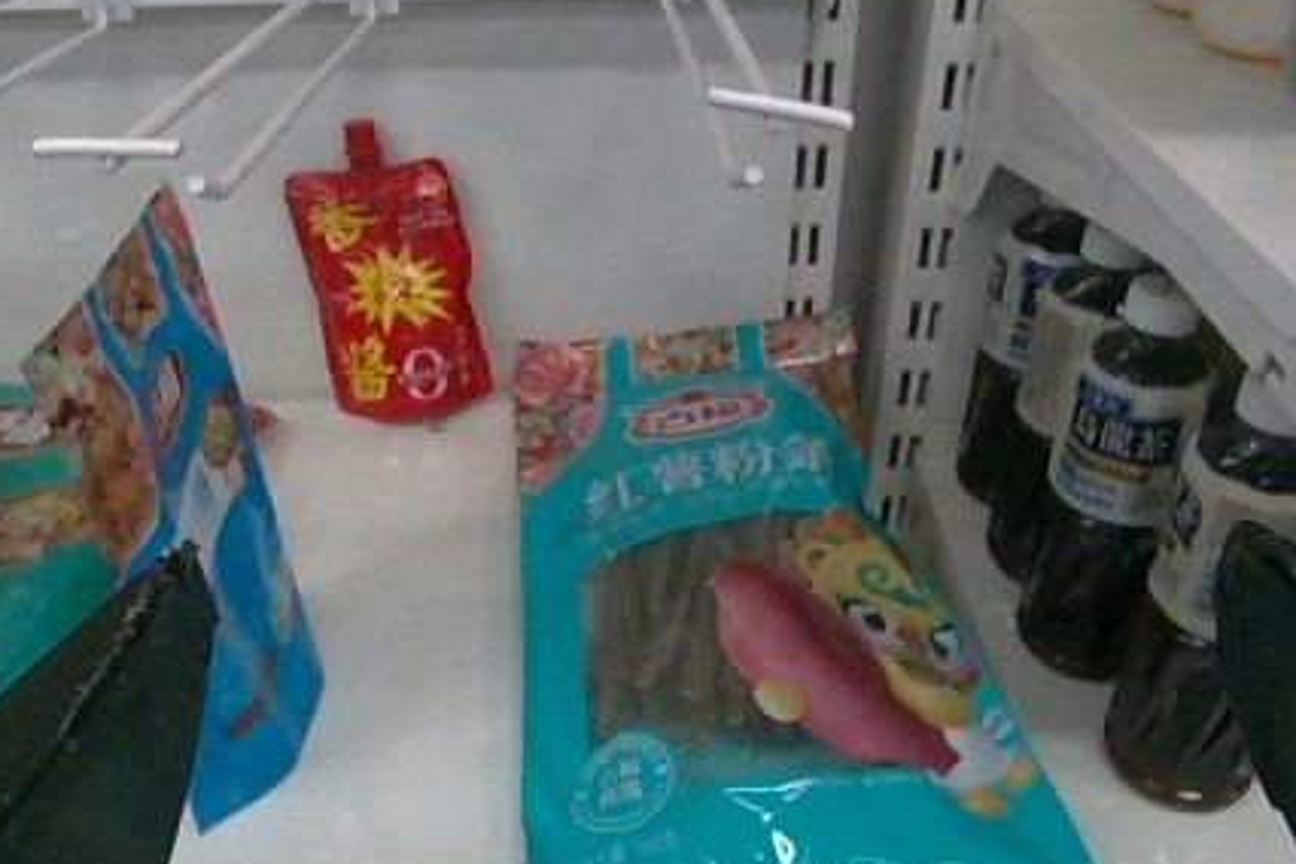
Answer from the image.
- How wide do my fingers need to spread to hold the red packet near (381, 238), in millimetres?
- 90 millimetres.
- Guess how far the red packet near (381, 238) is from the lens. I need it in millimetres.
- 681 millimetres.
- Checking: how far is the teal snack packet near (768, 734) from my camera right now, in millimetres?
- 458 millimetres.
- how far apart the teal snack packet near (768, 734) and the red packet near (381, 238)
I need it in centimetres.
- 35.3 centimetres.
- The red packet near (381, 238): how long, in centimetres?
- 17.5 centimetres.
